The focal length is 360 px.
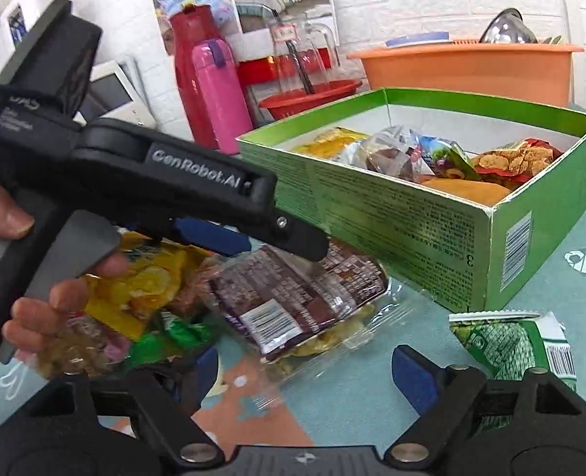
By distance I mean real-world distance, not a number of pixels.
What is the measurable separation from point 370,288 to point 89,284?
0.170 m

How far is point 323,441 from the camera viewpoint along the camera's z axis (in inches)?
5.42

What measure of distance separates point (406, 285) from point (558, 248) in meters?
0.113

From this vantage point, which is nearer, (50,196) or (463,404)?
(463,404)

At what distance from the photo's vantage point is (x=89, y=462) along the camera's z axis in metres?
0.045

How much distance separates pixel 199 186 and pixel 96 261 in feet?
0.236

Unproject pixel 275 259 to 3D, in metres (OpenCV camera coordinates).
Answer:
(-0.010, 0.012, 0.207)

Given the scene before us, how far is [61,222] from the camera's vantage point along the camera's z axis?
14.5 centimetres

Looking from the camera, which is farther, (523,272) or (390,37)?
(390,37)

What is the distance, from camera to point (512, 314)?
0.119m

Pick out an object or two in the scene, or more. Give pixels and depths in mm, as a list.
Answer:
- green packet [513, 342]: 110 mm
- brown snack packet [295, 294]: 177 mm

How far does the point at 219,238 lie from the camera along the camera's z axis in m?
0.248

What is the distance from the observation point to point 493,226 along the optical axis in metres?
0.133

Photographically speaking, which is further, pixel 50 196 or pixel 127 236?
pixel 127 236

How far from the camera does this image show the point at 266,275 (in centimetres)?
19.6

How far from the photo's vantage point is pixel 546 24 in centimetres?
45.2

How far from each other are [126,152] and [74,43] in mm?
77

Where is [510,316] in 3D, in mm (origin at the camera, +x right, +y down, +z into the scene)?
(84, 29, 119)
